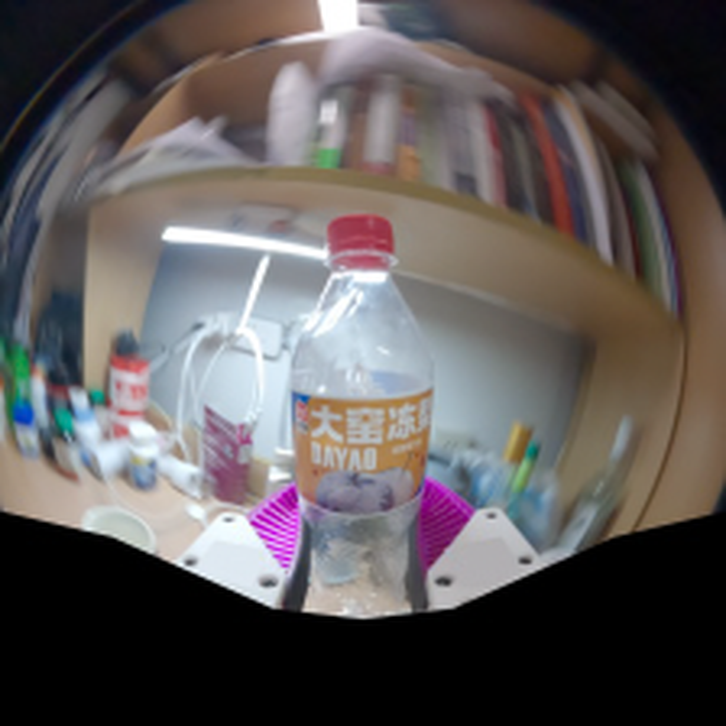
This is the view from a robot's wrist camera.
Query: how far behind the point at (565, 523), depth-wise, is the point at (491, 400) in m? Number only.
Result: 0.204
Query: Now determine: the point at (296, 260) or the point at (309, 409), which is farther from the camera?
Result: point at (296, 260)
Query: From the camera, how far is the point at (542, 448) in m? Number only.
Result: 0.582
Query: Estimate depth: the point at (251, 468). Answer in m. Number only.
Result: 0.459
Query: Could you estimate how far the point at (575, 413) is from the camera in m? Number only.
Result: 0.507
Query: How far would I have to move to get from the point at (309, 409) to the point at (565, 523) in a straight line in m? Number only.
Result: 0.607
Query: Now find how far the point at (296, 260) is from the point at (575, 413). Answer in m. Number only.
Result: 0.729
